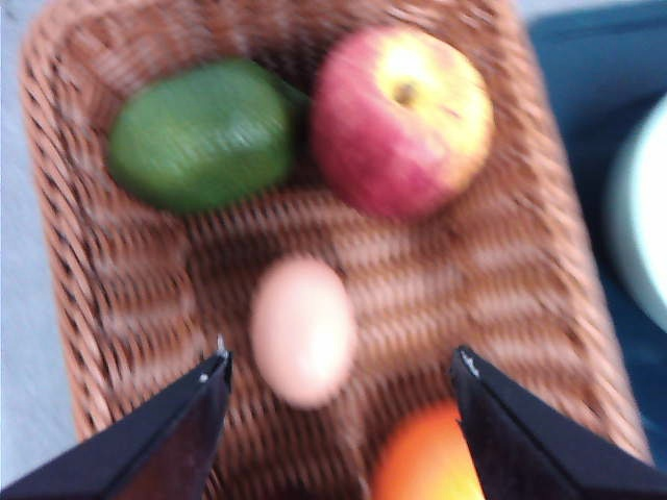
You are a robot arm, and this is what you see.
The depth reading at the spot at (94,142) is 192 millimetres.
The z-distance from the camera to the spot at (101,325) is 173 millimetres.
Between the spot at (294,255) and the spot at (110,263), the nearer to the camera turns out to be the spot at (110,263).
